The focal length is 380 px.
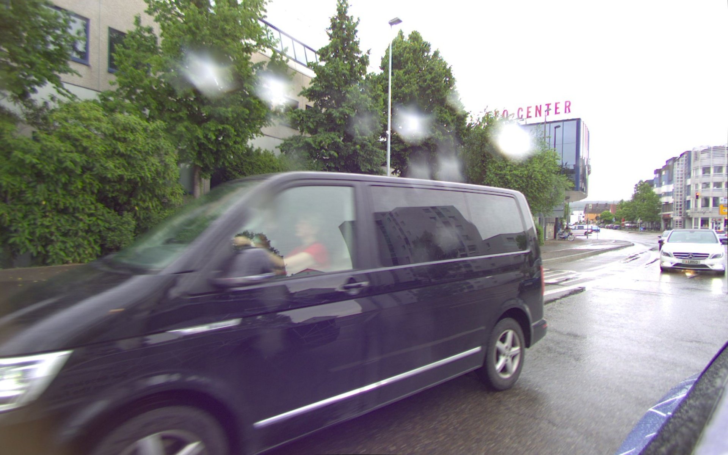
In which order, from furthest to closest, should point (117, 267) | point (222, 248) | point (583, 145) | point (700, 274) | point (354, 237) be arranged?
point (583, 145)
point (700, 274)
point (354, 237)
point (117, 267)
point (222, 248)

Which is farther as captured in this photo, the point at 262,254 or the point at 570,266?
the point at 570,266

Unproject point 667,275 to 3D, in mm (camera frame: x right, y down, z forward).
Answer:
(9852, 1607, 12034)

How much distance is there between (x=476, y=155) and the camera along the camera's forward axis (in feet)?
107

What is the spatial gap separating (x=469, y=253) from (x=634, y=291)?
797cm

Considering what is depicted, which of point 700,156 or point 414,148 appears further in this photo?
point 700,156

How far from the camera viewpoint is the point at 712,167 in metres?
78.7

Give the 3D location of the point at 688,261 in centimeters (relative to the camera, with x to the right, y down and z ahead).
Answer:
(1137, 127, 1300)

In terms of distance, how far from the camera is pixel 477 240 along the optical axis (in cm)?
337

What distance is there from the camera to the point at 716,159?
7522 cm

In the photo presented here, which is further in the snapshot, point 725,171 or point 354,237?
point 725,171

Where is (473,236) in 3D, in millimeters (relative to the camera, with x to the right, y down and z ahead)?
(1048, 120, 3461)

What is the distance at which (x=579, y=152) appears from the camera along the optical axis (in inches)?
1454

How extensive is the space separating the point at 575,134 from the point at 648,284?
31674 millimetres

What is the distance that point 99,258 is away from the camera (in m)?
2.65

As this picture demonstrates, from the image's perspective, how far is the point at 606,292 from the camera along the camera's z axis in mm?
8856

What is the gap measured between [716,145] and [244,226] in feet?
341

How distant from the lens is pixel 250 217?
84.3 inches

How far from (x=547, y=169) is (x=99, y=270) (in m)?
26.4

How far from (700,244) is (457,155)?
19225 millimetres

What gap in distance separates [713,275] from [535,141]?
1539 cm

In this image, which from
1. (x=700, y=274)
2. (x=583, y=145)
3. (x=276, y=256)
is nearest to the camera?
(x=276, y=256)

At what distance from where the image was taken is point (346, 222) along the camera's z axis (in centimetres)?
273
